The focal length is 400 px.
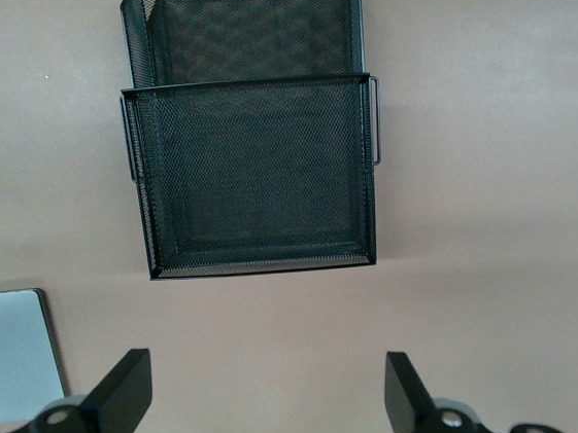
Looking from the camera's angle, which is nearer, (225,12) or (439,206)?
(225,12)

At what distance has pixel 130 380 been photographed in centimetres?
13.2

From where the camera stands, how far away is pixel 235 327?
60.2 cm

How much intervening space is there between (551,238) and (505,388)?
0.813 feet

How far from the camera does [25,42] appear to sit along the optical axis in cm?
52.8

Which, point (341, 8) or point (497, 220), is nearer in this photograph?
point (341, 8)

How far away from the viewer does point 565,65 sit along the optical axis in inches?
20.65

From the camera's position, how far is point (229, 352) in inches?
24.01

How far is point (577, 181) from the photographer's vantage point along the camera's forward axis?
1.813ft

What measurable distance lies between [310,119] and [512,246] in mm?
347

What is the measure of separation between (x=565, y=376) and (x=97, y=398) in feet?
2.368

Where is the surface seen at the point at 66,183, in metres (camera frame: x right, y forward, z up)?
(-0.313, 0.564, 0.046)

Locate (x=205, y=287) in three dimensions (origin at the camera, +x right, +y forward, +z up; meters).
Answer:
(-0.123, 0.591, -0.105)

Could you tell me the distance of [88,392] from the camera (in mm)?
625

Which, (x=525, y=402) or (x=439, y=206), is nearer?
(x=439, y=206)

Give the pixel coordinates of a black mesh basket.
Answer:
[255, 164]

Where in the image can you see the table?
(501, 225)

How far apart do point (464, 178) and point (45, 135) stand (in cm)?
58.4

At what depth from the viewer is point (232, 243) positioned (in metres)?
0.566
